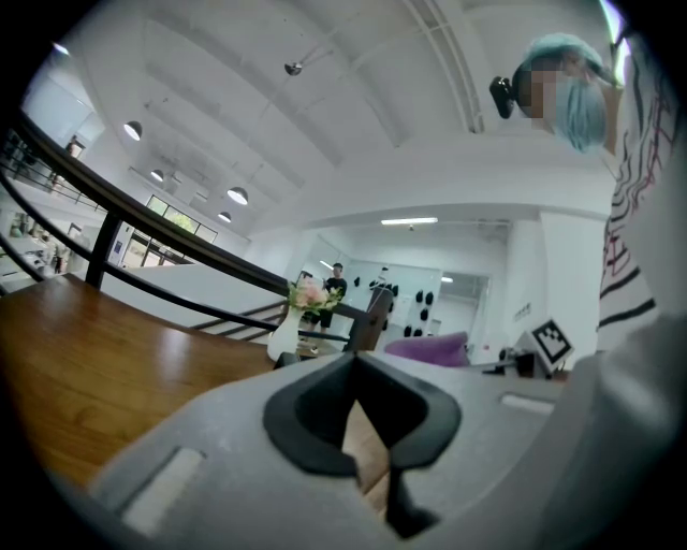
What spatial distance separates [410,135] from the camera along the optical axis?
102.42 inches

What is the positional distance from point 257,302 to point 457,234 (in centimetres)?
475.5

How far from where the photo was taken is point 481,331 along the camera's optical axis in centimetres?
285.9

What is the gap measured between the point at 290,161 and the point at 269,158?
0.618m

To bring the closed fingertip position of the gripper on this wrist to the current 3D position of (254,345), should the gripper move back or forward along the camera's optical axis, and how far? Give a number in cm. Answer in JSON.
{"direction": "forward", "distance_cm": 66.5}

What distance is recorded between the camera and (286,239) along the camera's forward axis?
158.19 inches

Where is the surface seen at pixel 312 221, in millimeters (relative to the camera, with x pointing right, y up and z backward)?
(-750, 1039, -3143)

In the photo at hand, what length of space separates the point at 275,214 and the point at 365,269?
3.232m

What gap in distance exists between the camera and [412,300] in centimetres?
406.9

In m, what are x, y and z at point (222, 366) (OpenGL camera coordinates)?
(-0.460, -0.339, -0.449)

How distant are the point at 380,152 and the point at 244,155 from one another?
3.666 metres

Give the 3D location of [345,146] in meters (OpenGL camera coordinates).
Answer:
(-0.121, 3.040, -3.313)

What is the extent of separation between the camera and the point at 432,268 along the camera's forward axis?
3.882 m

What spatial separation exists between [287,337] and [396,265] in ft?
14.022

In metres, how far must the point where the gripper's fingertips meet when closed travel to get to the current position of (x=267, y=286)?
0.881

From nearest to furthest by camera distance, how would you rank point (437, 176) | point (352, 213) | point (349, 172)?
point (437, 176), point (352, 213), point (349, 172)

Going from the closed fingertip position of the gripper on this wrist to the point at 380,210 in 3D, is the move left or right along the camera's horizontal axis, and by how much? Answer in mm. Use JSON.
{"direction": "right", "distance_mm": 417}

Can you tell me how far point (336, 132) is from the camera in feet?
9.805

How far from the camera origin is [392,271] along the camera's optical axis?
182.37 inches

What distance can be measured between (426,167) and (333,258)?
12.117 ft

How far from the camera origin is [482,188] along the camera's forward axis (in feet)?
4.766

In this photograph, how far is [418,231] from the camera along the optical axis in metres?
4.412

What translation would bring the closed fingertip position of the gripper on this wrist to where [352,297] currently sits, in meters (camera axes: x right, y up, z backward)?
(0.069, -0.670, -4.760)

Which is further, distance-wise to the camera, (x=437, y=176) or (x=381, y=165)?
(x=381, y=165)

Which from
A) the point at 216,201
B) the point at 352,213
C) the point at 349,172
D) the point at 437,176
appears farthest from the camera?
the point at 216,201

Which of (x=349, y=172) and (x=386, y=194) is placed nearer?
(x=386, y=194)

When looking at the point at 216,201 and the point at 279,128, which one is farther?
the point at 216,201
